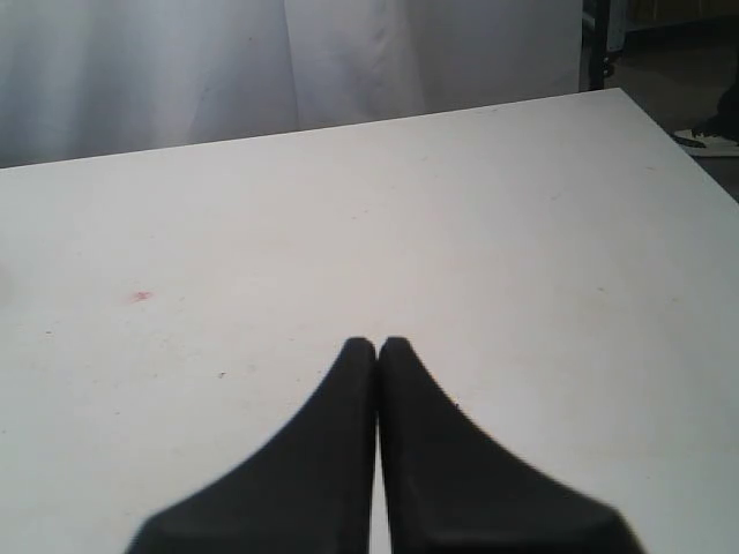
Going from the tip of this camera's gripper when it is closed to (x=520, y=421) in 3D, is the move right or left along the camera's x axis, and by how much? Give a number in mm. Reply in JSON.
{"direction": "right", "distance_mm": 82}

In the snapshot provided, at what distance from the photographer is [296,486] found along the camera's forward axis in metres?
0.06

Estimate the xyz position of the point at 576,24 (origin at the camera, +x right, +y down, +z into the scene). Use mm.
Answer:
(278, -305, 766)

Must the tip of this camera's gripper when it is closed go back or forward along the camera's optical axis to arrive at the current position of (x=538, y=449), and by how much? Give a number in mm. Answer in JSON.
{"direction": "forward", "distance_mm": 178}

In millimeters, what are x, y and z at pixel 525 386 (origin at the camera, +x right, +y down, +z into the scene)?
(92, 77, 332)

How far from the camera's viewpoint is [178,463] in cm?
32.0

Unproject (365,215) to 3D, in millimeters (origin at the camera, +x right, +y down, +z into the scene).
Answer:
(-2, -34, 507)

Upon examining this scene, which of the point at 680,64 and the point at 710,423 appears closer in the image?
the point at 710,423

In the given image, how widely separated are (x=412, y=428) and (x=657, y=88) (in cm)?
240.3

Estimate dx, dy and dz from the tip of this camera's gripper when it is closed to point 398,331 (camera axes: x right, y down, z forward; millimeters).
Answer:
(19, 19, 262)

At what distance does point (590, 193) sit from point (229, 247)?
1.026 feet

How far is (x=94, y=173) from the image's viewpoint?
25.61 inches

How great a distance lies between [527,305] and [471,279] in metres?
0.05

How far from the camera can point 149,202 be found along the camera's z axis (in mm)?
576

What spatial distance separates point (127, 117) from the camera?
0.81 meters

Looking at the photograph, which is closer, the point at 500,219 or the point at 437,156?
the point at 500,219

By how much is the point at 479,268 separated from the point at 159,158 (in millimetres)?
422

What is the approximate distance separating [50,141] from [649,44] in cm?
250.5

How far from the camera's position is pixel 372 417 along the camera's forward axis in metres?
0.10

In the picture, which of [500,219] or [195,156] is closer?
[500,219]

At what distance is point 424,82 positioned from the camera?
30.48 inches

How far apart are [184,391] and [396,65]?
54.4cm

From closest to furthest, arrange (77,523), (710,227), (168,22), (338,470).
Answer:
(338,470) < (77,523) < (710,227) < (168,22)

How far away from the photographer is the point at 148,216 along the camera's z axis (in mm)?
554

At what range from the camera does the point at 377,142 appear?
62.5 cm

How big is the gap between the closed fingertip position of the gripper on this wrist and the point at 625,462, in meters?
0.22

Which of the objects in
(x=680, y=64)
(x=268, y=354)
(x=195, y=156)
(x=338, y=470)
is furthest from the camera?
(x=680, y=64)
